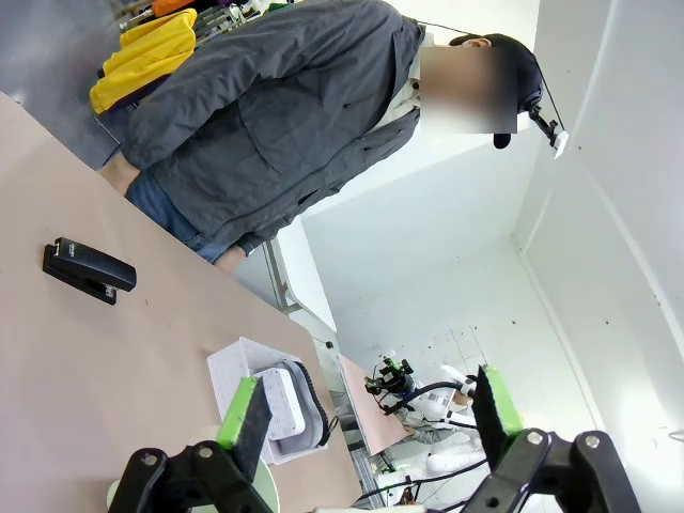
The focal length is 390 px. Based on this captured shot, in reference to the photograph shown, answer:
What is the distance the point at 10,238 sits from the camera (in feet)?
0.94

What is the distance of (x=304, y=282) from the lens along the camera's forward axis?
1.62 meters

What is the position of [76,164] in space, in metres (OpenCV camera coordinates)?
(-0.367, -0.136, 0.434)

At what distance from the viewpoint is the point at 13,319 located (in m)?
0.27

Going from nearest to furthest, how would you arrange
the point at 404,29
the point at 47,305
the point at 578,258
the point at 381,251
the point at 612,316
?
the point at 47,305 → the point at 404,29 → the point at 612,316 → the point at 578,258 → the point at 381,251

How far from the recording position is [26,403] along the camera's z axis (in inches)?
9.58

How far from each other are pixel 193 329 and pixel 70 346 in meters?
0.28

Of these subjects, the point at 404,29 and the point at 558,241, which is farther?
the point at 558,241

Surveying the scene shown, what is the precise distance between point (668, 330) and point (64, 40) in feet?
12.48

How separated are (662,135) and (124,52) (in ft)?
8.79

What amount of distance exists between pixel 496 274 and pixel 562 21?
95.09 inches

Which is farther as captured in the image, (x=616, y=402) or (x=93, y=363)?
(x=616, y=402)

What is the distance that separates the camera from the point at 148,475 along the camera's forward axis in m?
0.08

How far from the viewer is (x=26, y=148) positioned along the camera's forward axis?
33.6 centimetres

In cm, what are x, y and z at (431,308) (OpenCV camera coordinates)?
(83.6, 43.0, 356.7)

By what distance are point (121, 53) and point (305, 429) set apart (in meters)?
1.99

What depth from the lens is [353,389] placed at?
199.7 cm

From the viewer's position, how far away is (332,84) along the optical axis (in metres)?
0.66

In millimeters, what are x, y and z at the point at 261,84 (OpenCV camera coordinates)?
(-153, -335, 669)

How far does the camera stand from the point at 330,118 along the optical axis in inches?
27.87

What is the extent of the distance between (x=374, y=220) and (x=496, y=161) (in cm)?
104.2

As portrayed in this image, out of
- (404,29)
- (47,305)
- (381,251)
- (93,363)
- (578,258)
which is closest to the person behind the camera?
(47,305)

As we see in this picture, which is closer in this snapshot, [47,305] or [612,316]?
[47,305]
